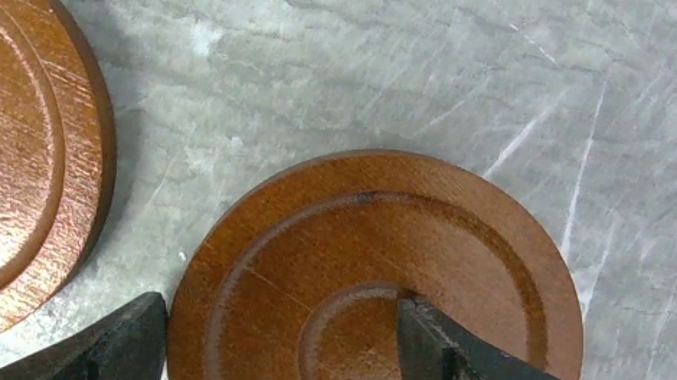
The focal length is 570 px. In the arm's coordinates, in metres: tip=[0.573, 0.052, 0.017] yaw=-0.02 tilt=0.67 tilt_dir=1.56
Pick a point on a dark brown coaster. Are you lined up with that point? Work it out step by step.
Dark brown coaster: at (284, 373)
Spot straight below the gripper: (291, 300)
Gap right in the image: about -0.003 m
Gap up in the image: about -0.021 m
Image right, in the arm's axes = (cos(yaw), sin(yaw)) = (cos(-0.02), sin(-0.02)) = (1.000, -0.020)
Image up, in the arm's axes = (-sin(yaw), cos(yaw)) = (0.020, 1.000)
Move = gap right * image right + gap up * image up = -0.003 * (1.000, -0.020) + (-0.021) * (0.020, 1.000) = (-0.003, -0.021) m
New position = tip + move = (0.573, 0.052) + (-0.003, -0.021) = (0.570, 0.031) m
Length of the move = sqrt((-0.003)^2 + (-0.021)^2) = 0.021 m
Lined up (within 0.02 m)? 0.021 >= 0.02, so no
